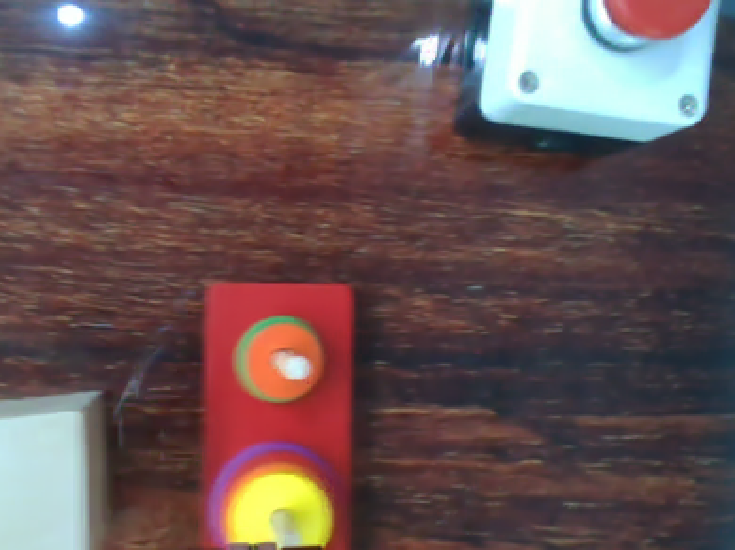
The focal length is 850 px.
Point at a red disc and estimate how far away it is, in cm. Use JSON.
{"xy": [651, 23], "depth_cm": 27.0}
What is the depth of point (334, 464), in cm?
34.4
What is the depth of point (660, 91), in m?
0.297
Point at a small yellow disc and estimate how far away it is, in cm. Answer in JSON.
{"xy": [287, 492], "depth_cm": 31.8}
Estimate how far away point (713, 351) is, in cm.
37.3
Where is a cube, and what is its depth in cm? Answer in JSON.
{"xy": [2, 460], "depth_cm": 28.8}
